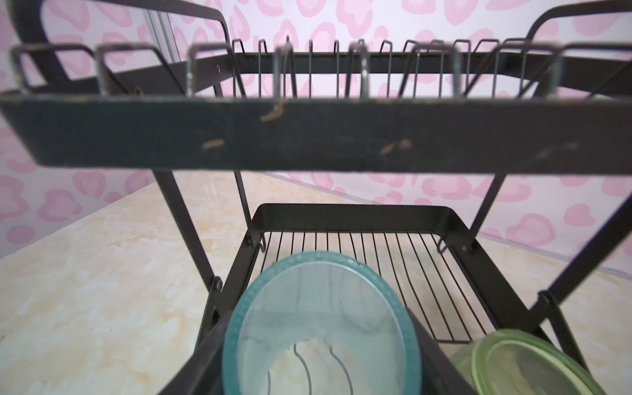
Measure the straight-line distance from the point at (x=220, y=381) to the point at (x=214, y=291). Use mm. Format: JSON
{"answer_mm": 123}

what's the real distance the point at (x=76, y=232) to the point at (x=273, y=219)
Use mm. Format: JSON
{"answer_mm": 360}

The point at (x=522, y=27) is how far from the point at (x=537, y=320)? Use mm. Format: JSON
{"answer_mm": 309}

